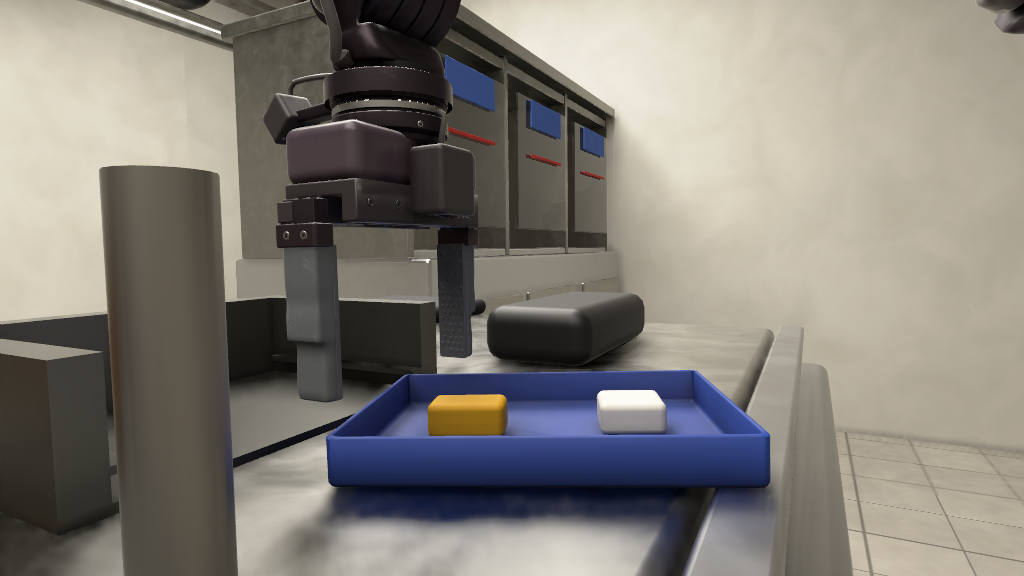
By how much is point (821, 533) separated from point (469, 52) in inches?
90.80

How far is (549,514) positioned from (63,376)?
0.202 meters

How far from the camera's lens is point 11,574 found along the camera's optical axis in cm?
20.0

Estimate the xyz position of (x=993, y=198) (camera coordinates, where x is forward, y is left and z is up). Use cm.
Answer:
(294.0, -245.5, 45.6)

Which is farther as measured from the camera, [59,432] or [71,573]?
[59,432]

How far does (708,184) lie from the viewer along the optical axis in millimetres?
3569

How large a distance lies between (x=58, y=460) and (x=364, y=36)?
22.8 centimetres

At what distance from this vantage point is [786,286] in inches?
134.11

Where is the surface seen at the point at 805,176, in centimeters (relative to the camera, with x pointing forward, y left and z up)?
(332.2, -169.1, 64.2)

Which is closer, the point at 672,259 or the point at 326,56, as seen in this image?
the point at 326,56

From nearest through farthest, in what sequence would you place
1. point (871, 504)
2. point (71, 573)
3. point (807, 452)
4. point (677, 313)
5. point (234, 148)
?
point (71, 573), point (807, 452), point (871, 504), point (677, 313), point (234, 148)

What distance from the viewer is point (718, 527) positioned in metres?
0.217

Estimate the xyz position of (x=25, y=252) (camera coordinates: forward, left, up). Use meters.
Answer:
(3.290, 2.776, 0.203)

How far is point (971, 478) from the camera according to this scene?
8.683 ft

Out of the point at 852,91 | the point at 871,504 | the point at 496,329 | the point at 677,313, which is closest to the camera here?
the point at 496,329

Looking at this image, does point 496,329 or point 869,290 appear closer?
point 496,329

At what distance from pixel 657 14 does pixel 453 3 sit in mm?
3797

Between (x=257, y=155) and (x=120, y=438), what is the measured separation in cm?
244.6

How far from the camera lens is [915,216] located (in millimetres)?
3095

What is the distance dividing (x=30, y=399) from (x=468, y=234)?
0.759 ft

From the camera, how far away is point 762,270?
11.353 feet

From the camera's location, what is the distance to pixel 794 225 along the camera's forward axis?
3.365m

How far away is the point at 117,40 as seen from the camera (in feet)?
12.139
